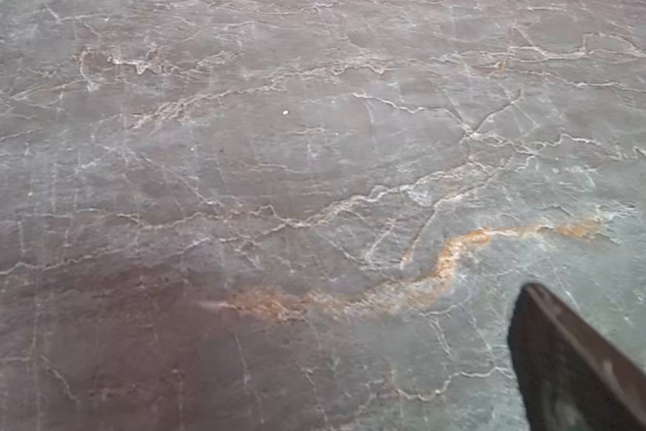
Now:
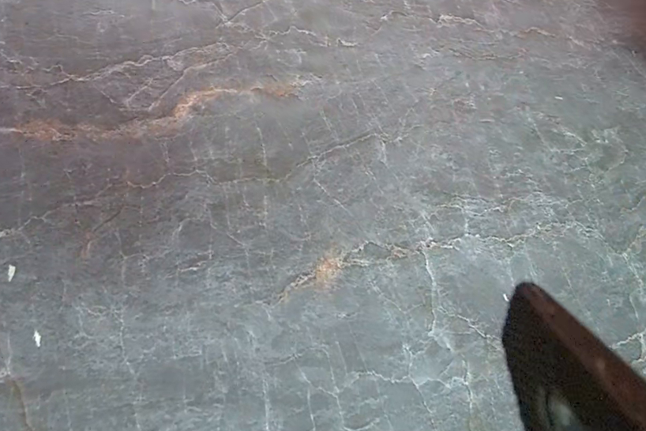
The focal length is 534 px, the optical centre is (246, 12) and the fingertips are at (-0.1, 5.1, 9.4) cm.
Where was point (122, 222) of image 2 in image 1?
out of view
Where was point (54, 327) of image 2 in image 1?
out of view
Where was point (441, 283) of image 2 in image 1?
out of view
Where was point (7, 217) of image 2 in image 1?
out of view
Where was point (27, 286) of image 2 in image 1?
out of view
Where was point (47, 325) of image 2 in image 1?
out of view
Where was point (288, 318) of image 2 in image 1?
out of view
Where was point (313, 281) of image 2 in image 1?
out of view
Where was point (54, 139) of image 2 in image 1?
[281, 318]
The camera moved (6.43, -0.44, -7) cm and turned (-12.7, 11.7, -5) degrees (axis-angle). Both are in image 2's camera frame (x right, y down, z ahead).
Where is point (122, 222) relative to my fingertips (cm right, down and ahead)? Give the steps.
In image 1: out of view, so can't triangulate
Depth by eye ≈ 26.6 cm
Right of the camera ≈ -6.2 cm
Down from the camera ≈ 9.8 cm
Offset = (right, down, depth) − fingertips = (-6.2, 9.8, 26.6) − (-0.1, 5.1, 9.4) = (-6.1, 4.7, 17.2) cm
Between the fingers? no
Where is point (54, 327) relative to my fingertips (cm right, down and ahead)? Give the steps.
In image 1: out of view, so can't triangulate
Depth by eye ≈ 23.5 cm
Right of the camera ≈ -8.5 cm
Down from the camera ≈ 13.0 cm
Offset = (right, down, depth) − fingertips = (-8.5, 13.0, 23.5) − (-0.1, 5.1, 9.4) = (-8.4, 7.9, 14.1) cm
Between the fingers? no
